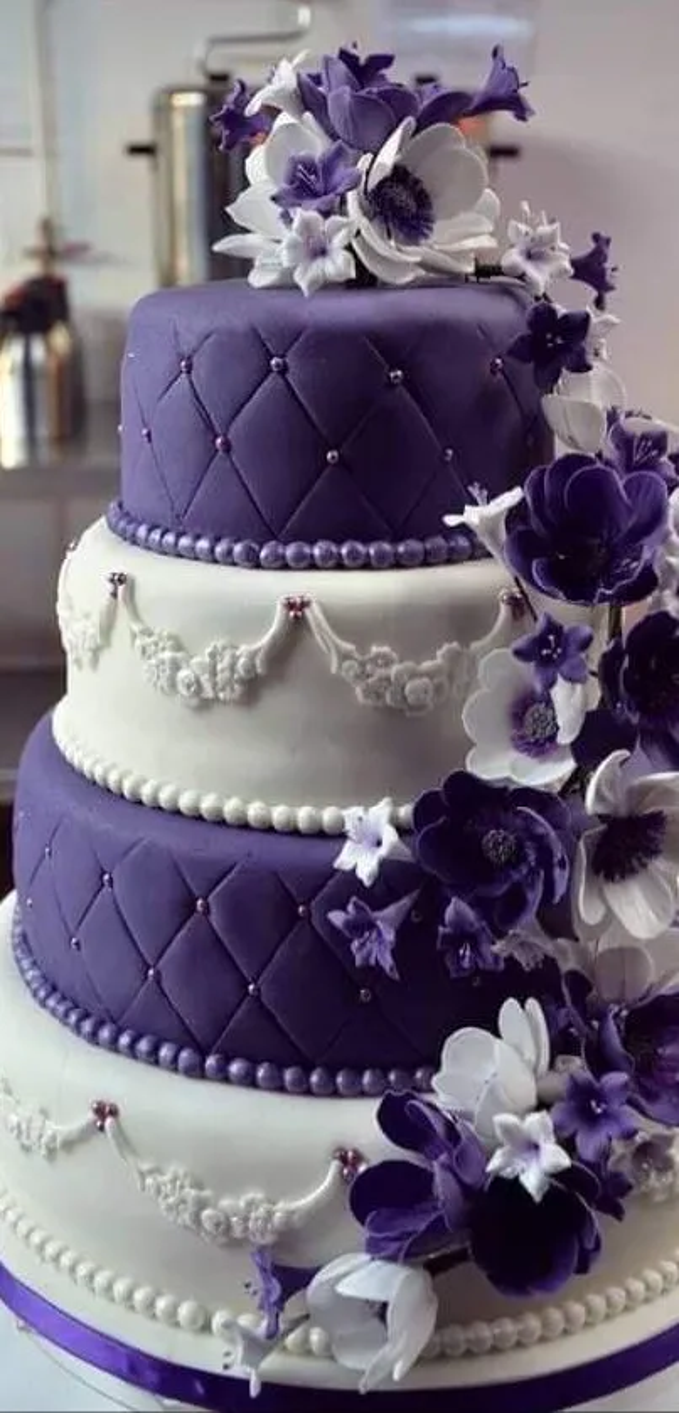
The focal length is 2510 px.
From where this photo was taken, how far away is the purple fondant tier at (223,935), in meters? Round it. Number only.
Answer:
1.07
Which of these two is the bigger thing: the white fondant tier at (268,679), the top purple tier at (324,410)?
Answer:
white fondant tier
